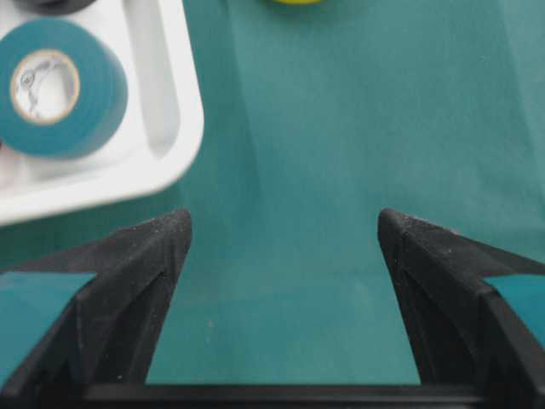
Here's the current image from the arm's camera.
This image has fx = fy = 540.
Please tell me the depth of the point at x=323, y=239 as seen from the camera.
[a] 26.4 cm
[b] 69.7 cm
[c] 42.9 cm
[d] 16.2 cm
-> [a] 26.4 cm
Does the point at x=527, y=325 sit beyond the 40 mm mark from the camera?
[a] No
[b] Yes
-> [b] Yes
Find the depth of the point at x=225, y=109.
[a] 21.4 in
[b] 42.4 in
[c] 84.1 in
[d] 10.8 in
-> [d] 10.8 in
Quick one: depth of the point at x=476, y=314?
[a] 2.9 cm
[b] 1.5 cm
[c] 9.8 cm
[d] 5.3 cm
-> [c] 9.8 cm
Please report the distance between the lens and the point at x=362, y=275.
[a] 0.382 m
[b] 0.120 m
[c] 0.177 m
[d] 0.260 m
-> [d] 0.260 m
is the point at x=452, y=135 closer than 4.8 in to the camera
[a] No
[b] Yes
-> [a] No
